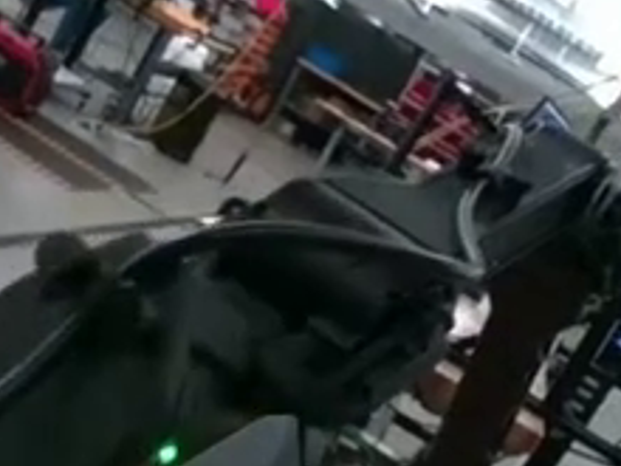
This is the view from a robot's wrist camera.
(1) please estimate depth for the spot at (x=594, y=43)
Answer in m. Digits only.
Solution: 5.160
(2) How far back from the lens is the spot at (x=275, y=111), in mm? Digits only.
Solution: 5810
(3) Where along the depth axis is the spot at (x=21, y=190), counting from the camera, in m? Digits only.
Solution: 4.325
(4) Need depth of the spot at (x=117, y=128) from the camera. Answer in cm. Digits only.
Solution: 604.4
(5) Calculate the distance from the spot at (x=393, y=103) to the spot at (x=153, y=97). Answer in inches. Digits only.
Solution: 59.7
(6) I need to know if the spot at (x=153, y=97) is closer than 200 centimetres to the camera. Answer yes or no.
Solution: No
